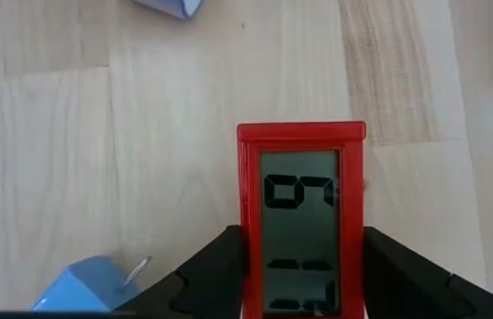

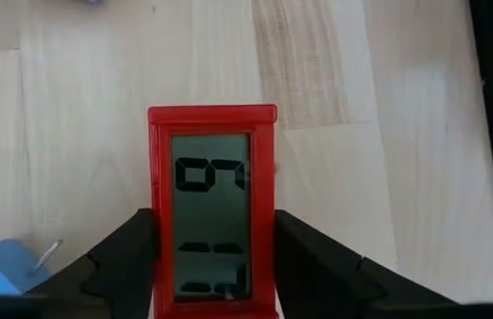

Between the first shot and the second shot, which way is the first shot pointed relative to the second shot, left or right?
left
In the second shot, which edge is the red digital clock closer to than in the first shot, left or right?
left
